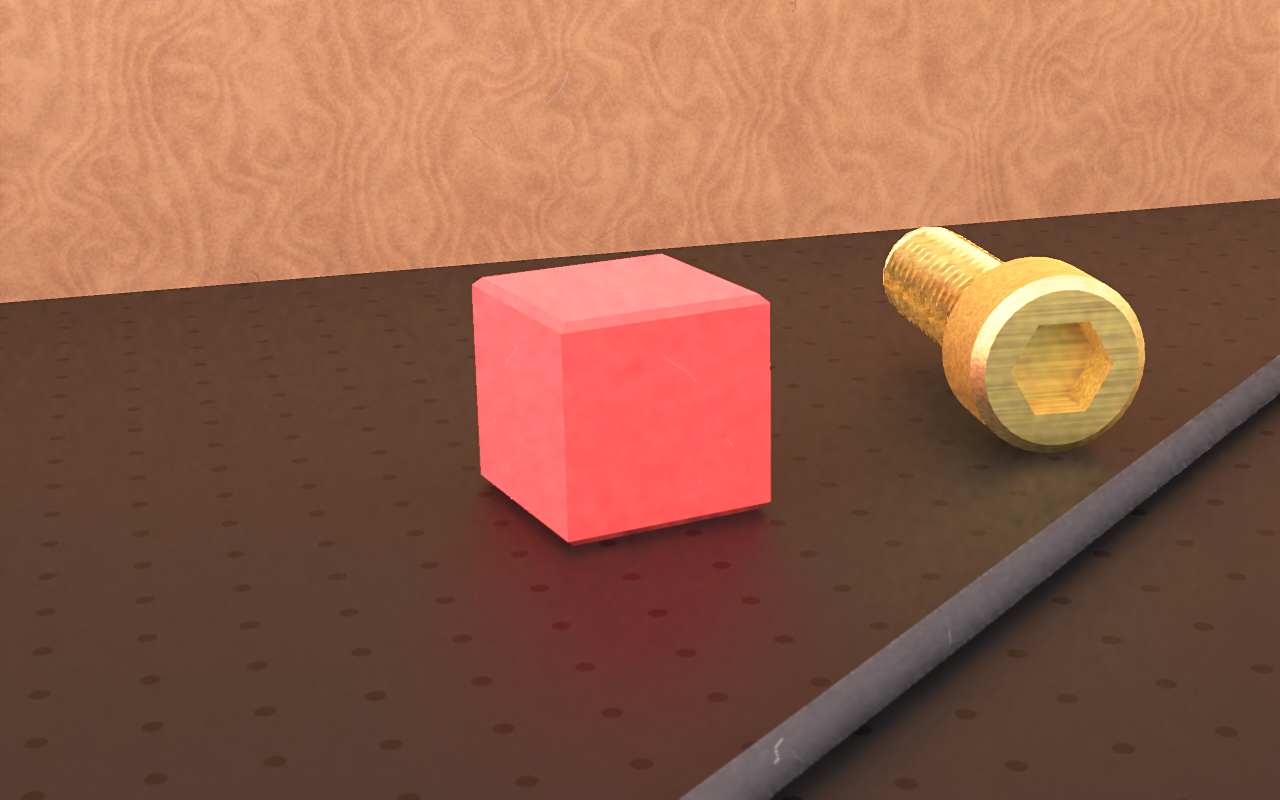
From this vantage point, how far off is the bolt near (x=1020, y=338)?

~30.8 cm

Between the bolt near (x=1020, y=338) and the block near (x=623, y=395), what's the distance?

~7.3 cm

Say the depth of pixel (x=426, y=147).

~45.1 cm

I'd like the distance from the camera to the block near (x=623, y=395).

~27.7 cm

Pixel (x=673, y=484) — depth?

~28.5 cm

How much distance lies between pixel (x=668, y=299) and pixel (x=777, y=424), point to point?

~6.0 cm

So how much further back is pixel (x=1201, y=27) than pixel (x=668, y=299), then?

~21.6 cm

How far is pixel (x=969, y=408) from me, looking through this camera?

~32.0 cm

